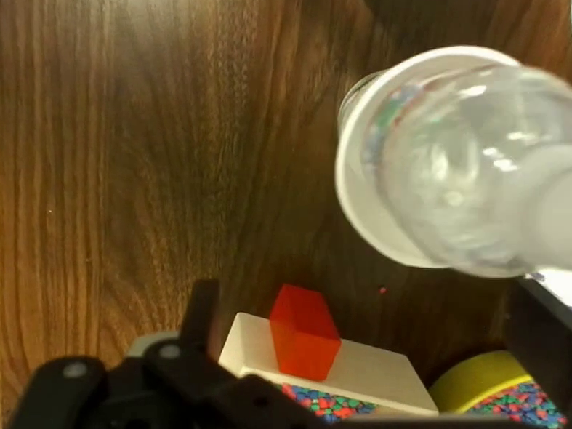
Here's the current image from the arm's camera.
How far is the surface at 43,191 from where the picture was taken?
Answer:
about 31.7 cm
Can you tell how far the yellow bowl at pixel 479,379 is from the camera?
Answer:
about 35.6 cm
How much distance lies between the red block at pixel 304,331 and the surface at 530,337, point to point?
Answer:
about 16.9 cm
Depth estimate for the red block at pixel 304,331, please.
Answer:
about 30.3 cm
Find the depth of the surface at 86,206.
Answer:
about 32.4 cm
